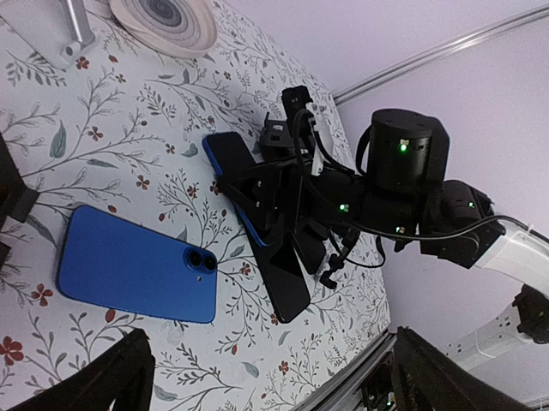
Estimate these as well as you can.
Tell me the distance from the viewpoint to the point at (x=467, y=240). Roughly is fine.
Approx. 22 cm.
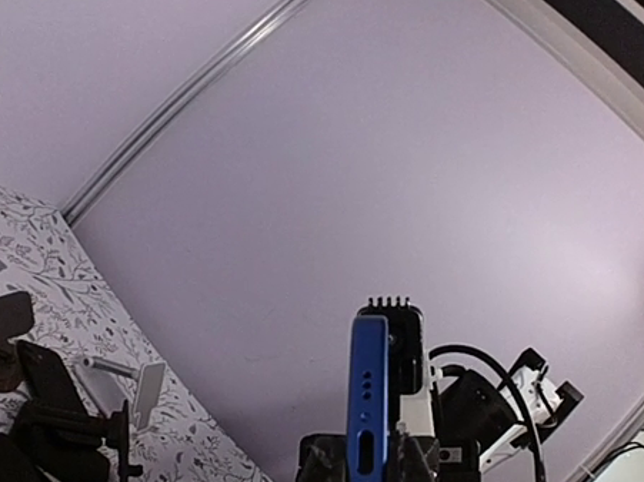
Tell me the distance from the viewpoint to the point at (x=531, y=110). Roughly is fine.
Approx. 82 cm.
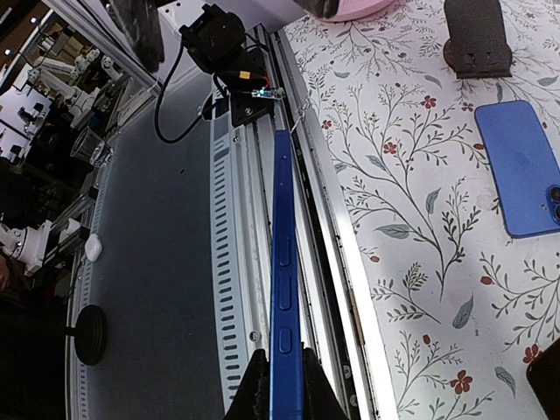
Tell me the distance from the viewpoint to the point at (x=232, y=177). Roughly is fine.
Approx. 40 cm.
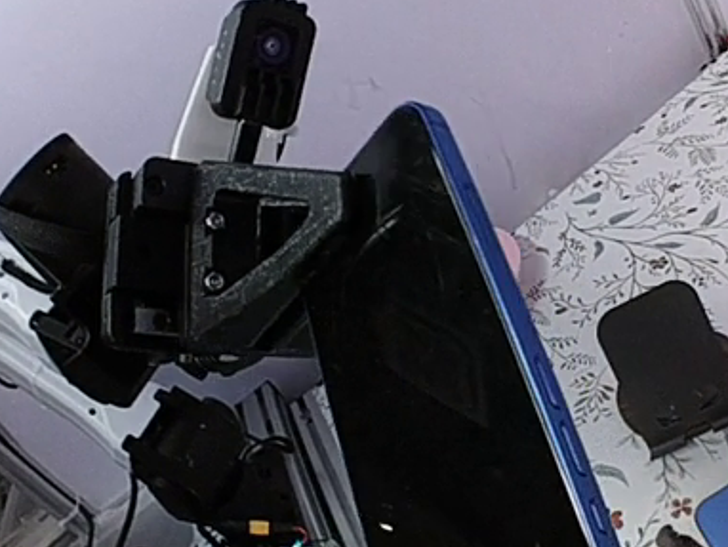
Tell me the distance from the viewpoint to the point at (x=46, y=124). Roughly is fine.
Approx. 58 cm.
